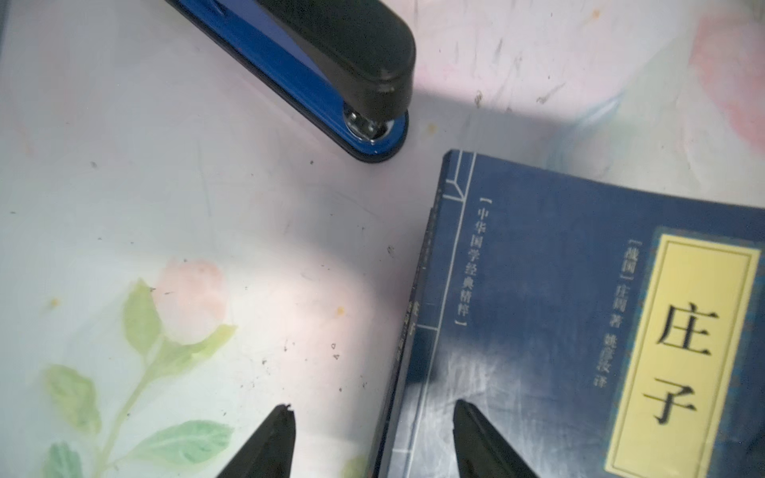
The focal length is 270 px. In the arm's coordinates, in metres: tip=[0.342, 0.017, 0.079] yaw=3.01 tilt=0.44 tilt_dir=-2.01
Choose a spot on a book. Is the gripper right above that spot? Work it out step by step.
Book: at (558, 289)
Going straight down, the gripper lands at: (358, 336)
Gap right in the image ≈ 0.078 m
Gap up in the image ≈ 0.036 m
Image right, in the arm's axes = (cos(yaw), sin(yaw)) = (cos(3.01), sin(3.01)) = (-0.991, 0.131)
Image up, in the arm's axes = (-sin(yaw), cos(yaw)) = (-0.131, -0.991)
Move = gap right × image right + gap up × image up = 0.078 × (-0.991, 0.131) + 0.036 × (-0.131, -0.991) = (-0.082, -0.025) m
New position = tip + move = (0.342, 0.017) + (-0.082, -0.025) = (0.260, -0.008) m
Distance to move = √((-0.082)² + (-0.025)²) = 0.086 m
Lined up (within 0.02 m)? 0.086 ≥ 0.02, so no
